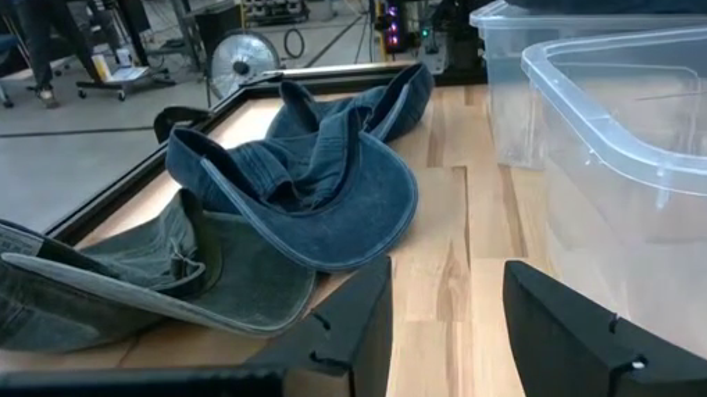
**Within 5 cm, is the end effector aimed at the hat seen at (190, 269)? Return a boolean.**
False

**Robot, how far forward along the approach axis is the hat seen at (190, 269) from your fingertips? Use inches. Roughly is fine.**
3

